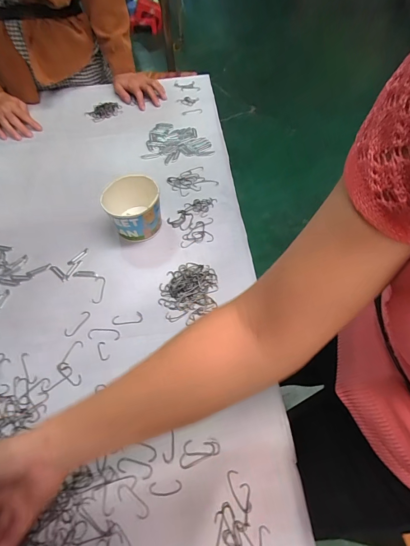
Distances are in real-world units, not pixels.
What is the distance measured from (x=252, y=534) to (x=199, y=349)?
214 mm

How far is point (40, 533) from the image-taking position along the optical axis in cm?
33.5

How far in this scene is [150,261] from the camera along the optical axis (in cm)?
51.9

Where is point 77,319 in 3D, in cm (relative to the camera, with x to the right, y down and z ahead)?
(-18.8, 6.9, 47.0)

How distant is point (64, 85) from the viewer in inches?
31.61

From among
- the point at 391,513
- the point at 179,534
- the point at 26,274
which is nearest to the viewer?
the point at 179,534

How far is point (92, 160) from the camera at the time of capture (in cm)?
65.9

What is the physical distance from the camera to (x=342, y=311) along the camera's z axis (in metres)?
0.229

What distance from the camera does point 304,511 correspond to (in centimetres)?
33.2

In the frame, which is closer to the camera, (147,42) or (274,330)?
(274,330)

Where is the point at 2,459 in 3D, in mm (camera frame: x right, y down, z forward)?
(-177, 162, 276)

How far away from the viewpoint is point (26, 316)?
1.571ft

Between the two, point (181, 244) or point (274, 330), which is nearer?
point (274, 330)

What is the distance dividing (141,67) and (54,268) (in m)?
2.169

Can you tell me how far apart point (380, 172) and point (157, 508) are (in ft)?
1.254

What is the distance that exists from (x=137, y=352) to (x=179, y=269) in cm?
14.5

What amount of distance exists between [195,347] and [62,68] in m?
0.821

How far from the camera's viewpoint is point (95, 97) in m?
0.826

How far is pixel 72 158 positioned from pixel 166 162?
0.638 feet

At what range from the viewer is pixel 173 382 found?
275 millimetres

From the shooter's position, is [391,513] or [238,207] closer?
[391,513]

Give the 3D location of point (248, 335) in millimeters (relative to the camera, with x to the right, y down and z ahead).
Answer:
(36, 52, 264)

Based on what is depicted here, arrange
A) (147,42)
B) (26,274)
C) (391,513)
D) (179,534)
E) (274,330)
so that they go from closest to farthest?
(274,330) < (179,534) < (391,513) < (26,274) < (147,42)
